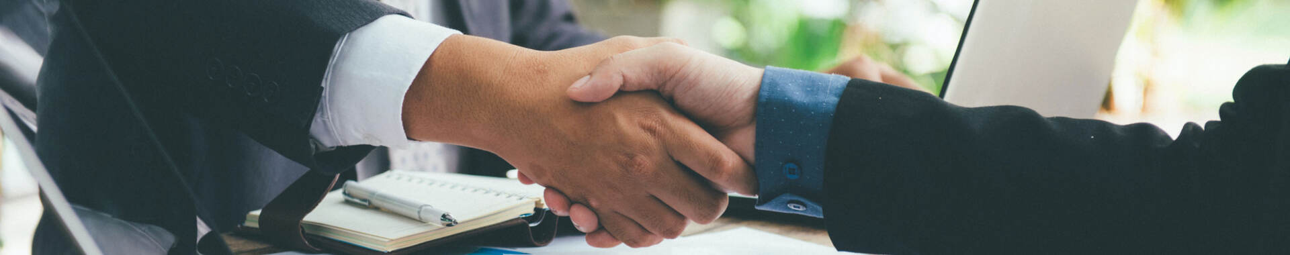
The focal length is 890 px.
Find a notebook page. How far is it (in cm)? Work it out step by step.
Location: (413, 190)
Edge pixels: (305, 218), (532, 200)
Size in the image = √((532 − 305)² + (218 − 200)²) = 228 px
True size ≈ 16.1 cm
Distance = focal length × true size ÷ size in the image = 890 × 16.1 ÷ 228 = 62.8 cm
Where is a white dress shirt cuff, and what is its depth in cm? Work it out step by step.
Location: (373, 81)
Edge pixels: (328, 148), (414, 19)
Size in the image = √((414 − 328)² + (148 − 19)²) = 155 px
True size ≈ 10.0 cm
Distance = focal length × true size ÷ size in the image = 890 × 10.0 ÷ 155 = 57.4 cm
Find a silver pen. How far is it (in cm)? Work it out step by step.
Location: (396, 204)
Edge pixels: (342, 188), (455, 222)
Size in the image = √((455 − 342)² + (222 − 188)²) = 118 px
True size ≈ 8.2 cm
Distance = focal length × true size ÷ size in the image = 890 × 8.2 ÷ 118 = 61.8 cm
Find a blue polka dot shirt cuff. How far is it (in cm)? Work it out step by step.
Location: (793, 138)
Edge pixels: (787, 211), (801, 71)
Size in the image = √((801 − 787)² + (211 − 71)²) = 141 px
True size ≈ 9.0 cm
Distance = focal length × true size ÷ size in the image = 890 × 9.0 ÷ 141 = 56.8 cm
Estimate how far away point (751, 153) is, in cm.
60.1
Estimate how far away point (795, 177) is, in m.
0.560
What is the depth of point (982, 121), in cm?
51.2
